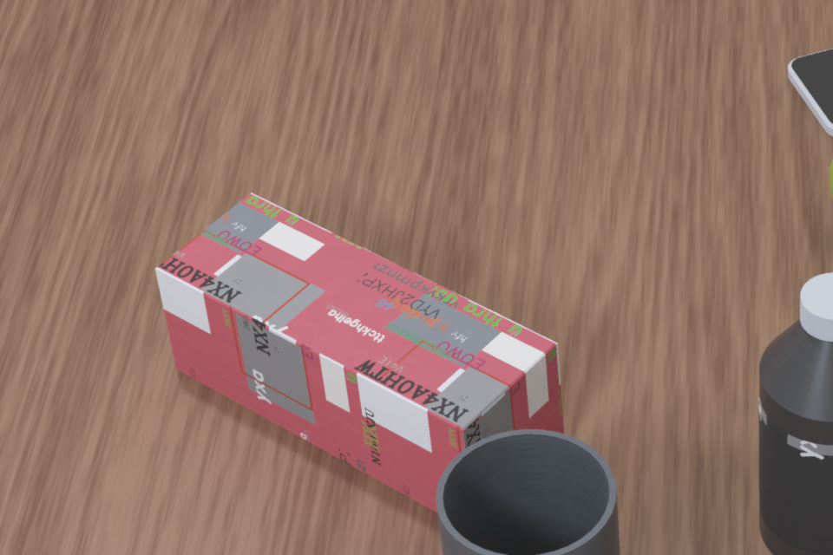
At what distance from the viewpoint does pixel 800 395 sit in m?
1.115

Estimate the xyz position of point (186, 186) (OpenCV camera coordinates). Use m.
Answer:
(-0.128, -0.051, 1.431)

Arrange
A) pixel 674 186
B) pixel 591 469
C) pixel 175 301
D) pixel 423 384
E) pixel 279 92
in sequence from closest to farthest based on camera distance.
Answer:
pixel 591 469 < pixel 423 384 < pixel 175 301 < pixel 674 186 < pixel 279 92

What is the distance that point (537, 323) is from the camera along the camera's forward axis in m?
1.321

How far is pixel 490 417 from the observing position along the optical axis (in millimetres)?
1185

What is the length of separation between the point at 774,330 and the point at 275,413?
0.255 metres

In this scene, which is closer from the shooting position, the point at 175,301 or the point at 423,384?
the point at 423,384

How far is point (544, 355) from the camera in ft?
3.946

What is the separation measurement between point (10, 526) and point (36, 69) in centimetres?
37.1

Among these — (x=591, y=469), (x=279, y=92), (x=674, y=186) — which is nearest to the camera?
(x=591, y=469)

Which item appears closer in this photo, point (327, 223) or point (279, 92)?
point (327, 223)

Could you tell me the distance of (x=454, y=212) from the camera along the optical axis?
4.572ft

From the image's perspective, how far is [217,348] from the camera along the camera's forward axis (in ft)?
4.193

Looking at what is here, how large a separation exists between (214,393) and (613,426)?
204 mm

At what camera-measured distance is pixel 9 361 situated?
133.6cm

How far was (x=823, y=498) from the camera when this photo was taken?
1.143 m

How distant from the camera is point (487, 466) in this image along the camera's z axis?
1.121 m

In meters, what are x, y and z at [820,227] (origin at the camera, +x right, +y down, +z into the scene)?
(0.213, -0.026, 1.358)

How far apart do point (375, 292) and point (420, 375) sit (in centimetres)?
6.4

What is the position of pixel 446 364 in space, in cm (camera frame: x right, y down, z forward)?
(1.4, 4.1, 120.3)

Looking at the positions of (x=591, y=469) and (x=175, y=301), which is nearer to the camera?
(x=591, y=469)

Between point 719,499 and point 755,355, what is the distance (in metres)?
0.100

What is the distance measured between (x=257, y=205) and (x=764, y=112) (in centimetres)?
31.0
